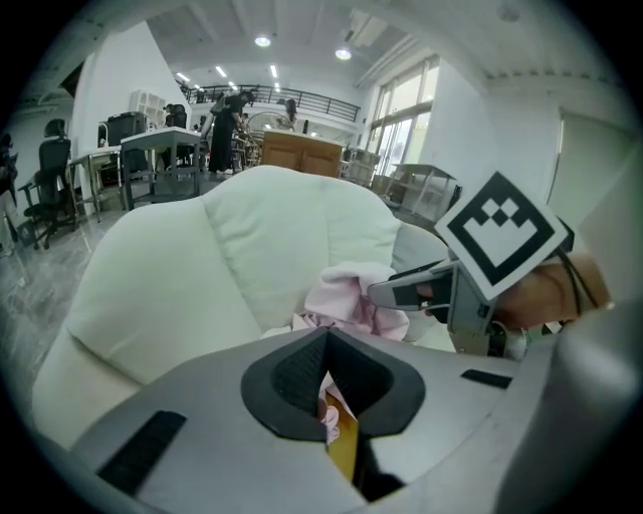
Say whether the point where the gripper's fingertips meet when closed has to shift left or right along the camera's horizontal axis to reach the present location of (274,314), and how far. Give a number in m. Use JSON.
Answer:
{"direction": "left", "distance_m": 0.090}

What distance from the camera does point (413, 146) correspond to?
2.938 meters

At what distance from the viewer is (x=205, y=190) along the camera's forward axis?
1210 millimetres

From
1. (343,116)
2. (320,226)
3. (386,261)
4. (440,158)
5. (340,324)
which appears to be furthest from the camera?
(343,116)

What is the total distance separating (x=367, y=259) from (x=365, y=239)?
44 mm

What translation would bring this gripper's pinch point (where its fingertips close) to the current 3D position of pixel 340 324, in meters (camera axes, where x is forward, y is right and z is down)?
(0.091, 0.013, 0.042)

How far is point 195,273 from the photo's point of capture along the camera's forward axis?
16.6 centimetres

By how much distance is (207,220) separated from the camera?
0.201 m

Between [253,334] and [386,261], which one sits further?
[386,261]

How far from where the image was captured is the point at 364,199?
35.8cm

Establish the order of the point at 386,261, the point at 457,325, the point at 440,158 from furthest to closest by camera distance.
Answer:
the point at 440,158 → the point at 386,261 → the point at 457,325

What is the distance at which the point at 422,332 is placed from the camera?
31.8cm

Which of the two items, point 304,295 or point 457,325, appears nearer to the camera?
point 457,325

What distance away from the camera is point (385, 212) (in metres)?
0.381

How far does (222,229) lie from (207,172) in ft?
8.504

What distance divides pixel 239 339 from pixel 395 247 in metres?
0.384

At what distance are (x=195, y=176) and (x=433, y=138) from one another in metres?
3.745

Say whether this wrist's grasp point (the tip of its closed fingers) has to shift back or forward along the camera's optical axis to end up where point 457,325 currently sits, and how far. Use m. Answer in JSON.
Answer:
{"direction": "back", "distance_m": 0.024}

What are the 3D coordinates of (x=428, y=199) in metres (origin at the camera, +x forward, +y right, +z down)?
(2.183, 1.737, -0.961)

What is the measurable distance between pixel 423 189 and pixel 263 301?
2.336 metres

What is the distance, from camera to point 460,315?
0.278ft

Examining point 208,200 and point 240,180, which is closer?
point 208,200

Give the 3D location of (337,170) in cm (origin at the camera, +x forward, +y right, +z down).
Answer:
(105.6, 9.0, -65.2)

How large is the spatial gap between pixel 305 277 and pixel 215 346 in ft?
0.565

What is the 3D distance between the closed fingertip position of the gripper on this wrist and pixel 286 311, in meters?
0.151

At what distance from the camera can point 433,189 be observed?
7.055ft

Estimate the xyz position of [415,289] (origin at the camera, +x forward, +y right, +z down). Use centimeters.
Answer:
(13.0, 8.5, 3.2)
